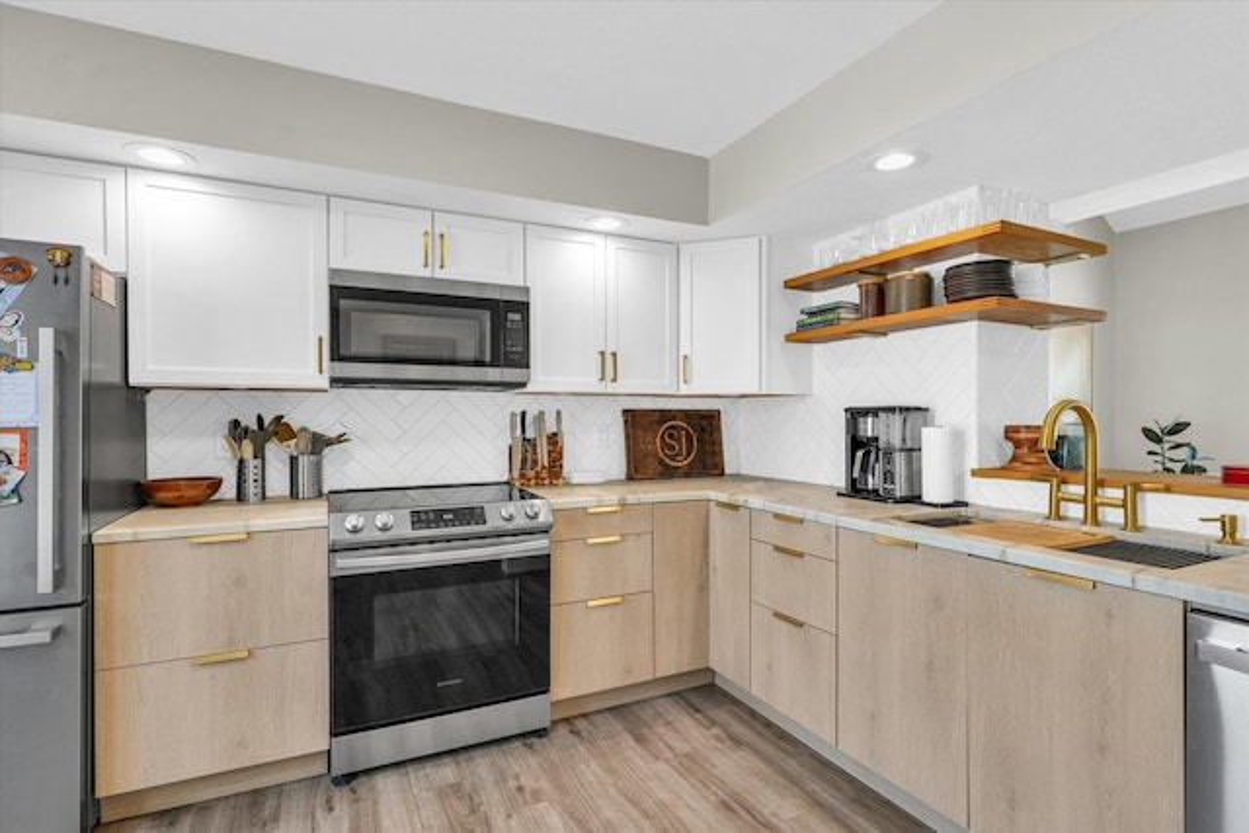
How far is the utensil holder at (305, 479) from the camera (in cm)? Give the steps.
Edges: (305, 453), (305, 499)
Actual span ≈ 19.1 cm
Span in the image = 499 − 453 = 46 px
Focal length ≈ 640 px
Distance = focal length × actual span / span in the image = 640 × 19.1 / 46 = 265.7 cm
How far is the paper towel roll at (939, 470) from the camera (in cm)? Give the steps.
Edges: (942, 425), (942, 505)
Actual span ≈ 30.3 cm
Span in the image = 505 − 425 = 80 px
Distance = focal length × actual span / span in the image = 640 × 30.3 / 80 = 242.4 cm
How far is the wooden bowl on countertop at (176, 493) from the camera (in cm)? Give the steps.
Edges: (140, 489), (221, 486)
Actual span ≈ 29.7 cm
Span in the image = √((221 − 140)² + (489 − 486)²) = 81 px
Distance = focal length × actual span / span in the image = 640 × 29.7 / 81 = 234.7 cm
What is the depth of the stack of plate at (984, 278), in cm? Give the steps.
Edges: (942, 283), (1013, 277)
Actual span ≈ 25.1 cm
Span in the image = √((1013 − 942)² + (283 − 277)²) = 71 px
Distance = focal length × actual span / span in the image = 640 × 25.1 / 71 = 226.3 cm
